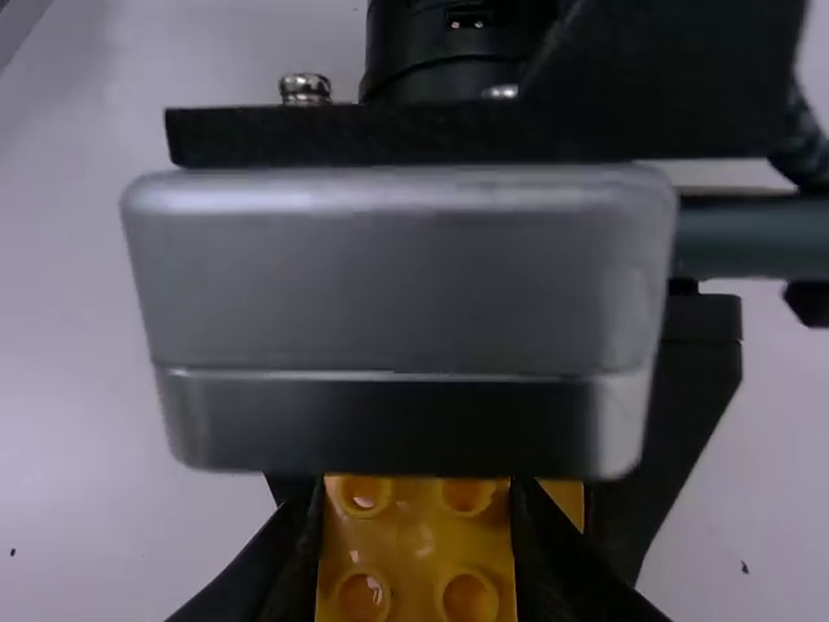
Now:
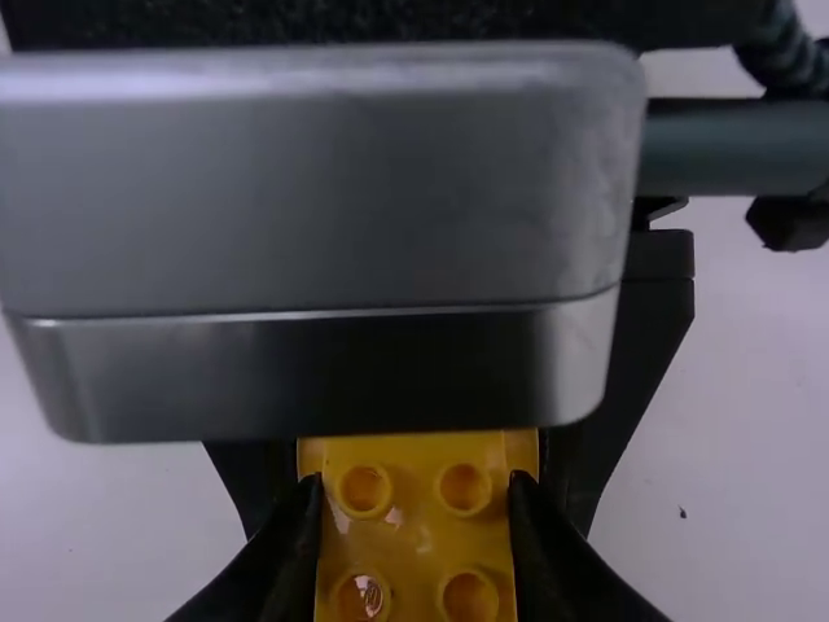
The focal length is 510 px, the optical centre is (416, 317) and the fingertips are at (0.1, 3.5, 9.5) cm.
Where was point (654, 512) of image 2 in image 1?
[714, 565]
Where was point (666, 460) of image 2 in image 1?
[726, 513]
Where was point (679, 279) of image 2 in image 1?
[727, 341]
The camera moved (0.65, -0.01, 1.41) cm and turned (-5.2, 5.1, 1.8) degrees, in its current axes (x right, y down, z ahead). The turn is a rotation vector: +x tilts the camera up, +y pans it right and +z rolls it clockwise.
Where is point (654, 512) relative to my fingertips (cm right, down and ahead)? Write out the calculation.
Same point in image 1: (714, 565)
Lens distortion: small
Without the rotation = (714, 565) rotated by (5.2, -5.1, -1.8) degrees = (653, 492)
Disparity in y = 492 - 512 = -20 px
Pixels from centre = 492 - 317 = 175 px
Depth = (focal length × move down - pixels from centre × move ahead) / disparity = (510 × (-0.01) - 175 × 1.41) / (-20) = (-5.1 - 246.75) / (-20) = -251.85 / (-20) = 12.6 cm
Right of the camera = (x - centre x) × depth / focal length = (654 - 416) × 12.6 / 510 = 5.9 cm
Down from the camera = (y - centre y) × depth / focal length = (512 - 317) × 12.6 / 510 = 4.8 cm
From the fingertips = (right, down, depth) - fingertips = (5.9, 4.8, 12.6) - (0.1, 3.5, 9.5) = (5.8, 1.3, 3.1) cm
If I closed now, would that point be between the fingertips? no
